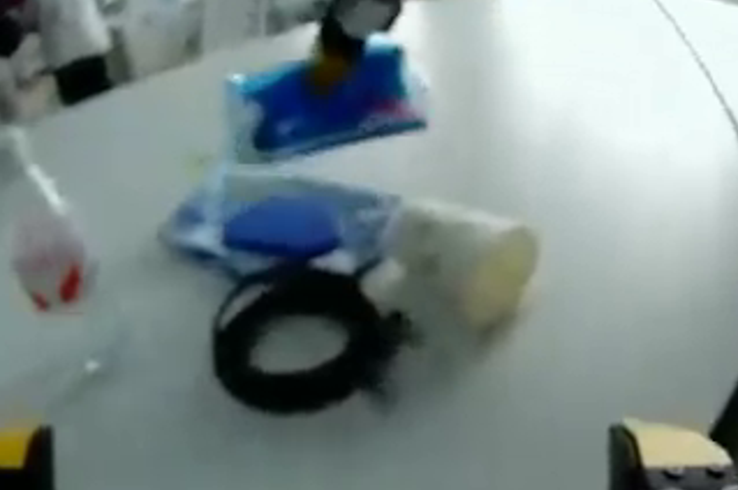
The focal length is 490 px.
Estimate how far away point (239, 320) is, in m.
0.322
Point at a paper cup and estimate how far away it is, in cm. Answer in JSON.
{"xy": [473, 255], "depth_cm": 28.0}
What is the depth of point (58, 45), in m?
2.275
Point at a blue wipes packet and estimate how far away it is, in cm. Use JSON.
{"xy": [283, 116], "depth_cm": 34.1}
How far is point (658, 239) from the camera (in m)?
0.334
